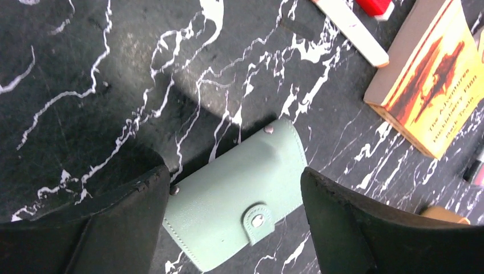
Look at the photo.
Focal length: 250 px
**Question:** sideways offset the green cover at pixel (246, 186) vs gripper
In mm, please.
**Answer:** right 8

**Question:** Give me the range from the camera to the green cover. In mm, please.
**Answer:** 162

